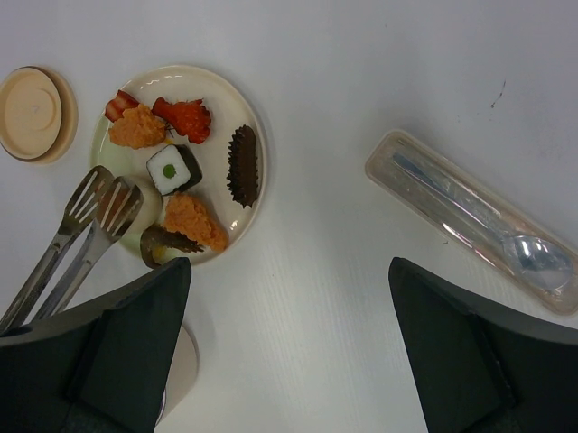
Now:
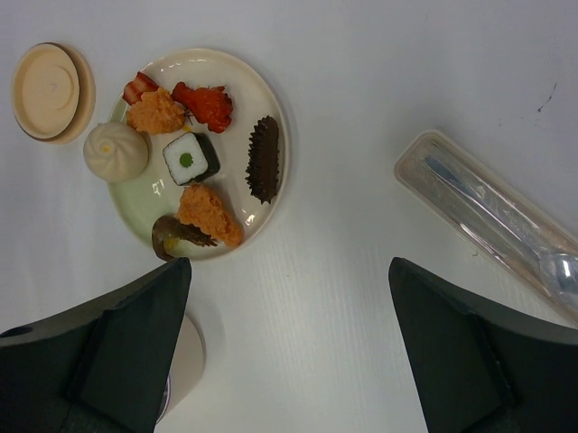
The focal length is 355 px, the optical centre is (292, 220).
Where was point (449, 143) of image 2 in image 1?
[413, 141]
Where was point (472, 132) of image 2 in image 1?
[434, 129]
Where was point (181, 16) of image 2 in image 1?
[157, 36]
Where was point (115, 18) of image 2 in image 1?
[93, 40]
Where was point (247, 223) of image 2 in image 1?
[231, 227]
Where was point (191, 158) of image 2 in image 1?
[173, 169]
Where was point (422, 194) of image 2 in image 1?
[392, 189]
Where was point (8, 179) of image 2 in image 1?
out of view
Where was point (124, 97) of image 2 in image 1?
[106, 115]
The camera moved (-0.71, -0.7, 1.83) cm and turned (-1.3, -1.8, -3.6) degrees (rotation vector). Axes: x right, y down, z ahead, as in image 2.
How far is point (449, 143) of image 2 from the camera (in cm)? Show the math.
Match in image 1: (413, 141)
Lens distortion: small
Without the rotation = (413, 141) rotated by (1.3, 1.8, 3.6) degrees = (431, 140)
Parallax in x = 431 − 449 = -18 px
Pixels from centre = 431 − 292 = 139 px
Depth = (focal length × move right − pixels from centre × move ahead) ÷ parallax = (355 × (-0.71) − 139 × 1.83) ÷ (-18) = (-252.05 − 254.37) ÷ (-18) = -506.42 ÷ (-18) = 28.1 cm
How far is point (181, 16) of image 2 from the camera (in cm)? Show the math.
Match in image 1: (157, 36)
Lens distortion: small
Without the rotation = (157, 36) rotated by (1.3, 1.8, 3.6) degrees = (180, 20)
Parallax in y = 20 − 16 = 4 px, too small to triangulate
Estimated depth ≈ 35.5 cm
